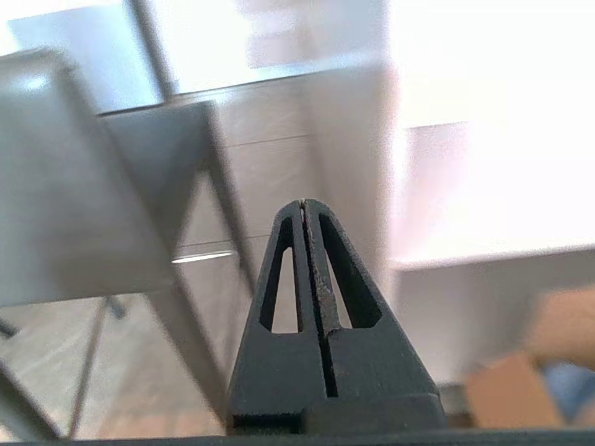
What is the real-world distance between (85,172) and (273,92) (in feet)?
6.11

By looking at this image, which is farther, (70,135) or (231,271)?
(231,271)

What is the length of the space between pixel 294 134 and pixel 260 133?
15.8 cm

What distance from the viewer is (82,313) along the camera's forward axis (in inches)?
44.12

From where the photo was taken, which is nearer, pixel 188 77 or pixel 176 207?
pixel 176 207

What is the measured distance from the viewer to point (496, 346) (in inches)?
30.68

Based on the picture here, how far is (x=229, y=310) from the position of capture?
42.28 inches

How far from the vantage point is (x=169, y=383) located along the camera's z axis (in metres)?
0.93

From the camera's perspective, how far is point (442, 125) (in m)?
0.40

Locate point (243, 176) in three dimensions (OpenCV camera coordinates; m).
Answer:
(-0.210, -0.179, 1.547)

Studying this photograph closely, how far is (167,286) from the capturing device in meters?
0.44

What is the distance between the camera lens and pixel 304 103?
1939 millimetres

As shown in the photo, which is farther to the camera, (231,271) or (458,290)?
(231,271)

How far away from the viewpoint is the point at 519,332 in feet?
2.61

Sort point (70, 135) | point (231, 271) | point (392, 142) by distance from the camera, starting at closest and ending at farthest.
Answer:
point (70, 135) < point (392, 142) < point (231, 271)

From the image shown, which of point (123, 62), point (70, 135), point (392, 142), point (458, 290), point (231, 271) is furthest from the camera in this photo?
point (123, 62)

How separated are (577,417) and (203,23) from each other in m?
2.09

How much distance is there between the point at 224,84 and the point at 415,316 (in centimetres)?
180.9

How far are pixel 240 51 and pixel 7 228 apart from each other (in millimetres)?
1969

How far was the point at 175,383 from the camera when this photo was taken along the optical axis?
930 mm

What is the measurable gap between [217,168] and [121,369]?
0.59m

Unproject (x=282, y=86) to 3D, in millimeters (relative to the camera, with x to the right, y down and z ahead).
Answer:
(-80, -725, 2120)

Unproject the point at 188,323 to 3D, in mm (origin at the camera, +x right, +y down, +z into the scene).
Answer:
(-139, 127, 496)
